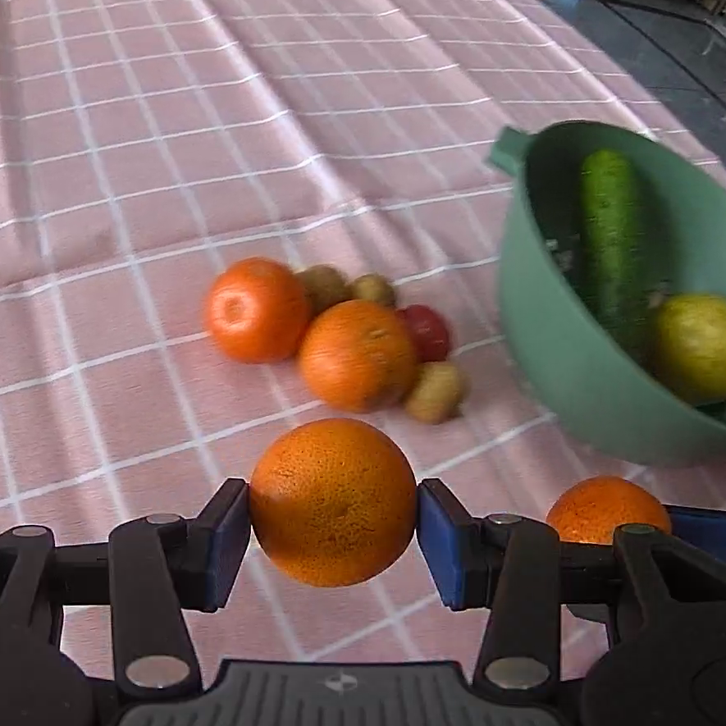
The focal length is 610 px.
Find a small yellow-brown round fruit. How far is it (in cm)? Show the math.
Position in the image: (439, 390)
Opposite edges: (423, 422), (452, 363)
Size in pixels = √((452 - 423)² + (422 - 363)²) = 66 px
Actual size ≈ 2.7 cm
Depth = focal length · actual size / size in pixels = 610 · 2.7 / 66 = 25.0 cm
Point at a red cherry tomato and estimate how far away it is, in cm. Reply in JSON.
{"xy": [429, 331], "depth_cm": 26.6}
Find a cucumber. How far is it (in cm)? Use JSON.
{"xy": [612, 198], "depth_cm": 28.5}
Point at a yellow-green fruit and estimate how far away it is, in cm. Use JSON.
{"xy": [707, 343], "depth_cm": 27.0}
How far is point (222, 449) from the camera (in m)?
0.237
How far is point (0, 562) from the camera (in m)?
0.083
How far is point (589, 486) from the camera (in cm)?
17.9
